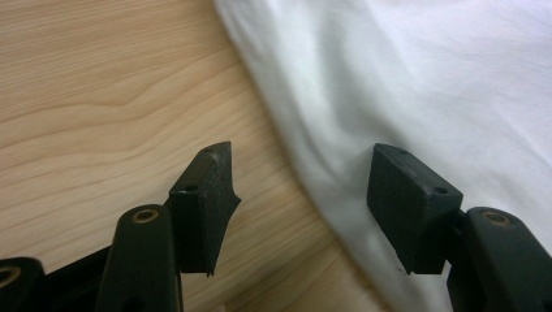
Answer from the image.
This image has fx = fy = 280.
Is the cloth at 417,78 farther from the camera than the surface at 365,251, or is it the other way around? The cloth at 417,78 is the farther one.
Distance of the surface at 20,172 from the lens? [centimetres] It's roughly 11.9cm from the lens.
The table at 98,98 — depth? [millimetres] It's about 138mm away.
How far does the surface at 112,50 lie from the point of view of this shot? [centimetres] 15.2cm, roughly.
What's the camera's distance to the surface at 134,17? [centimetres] Roughly 16.4cm.
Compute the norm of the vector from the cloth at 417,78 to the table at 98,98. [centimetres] Just about 16.0cm.
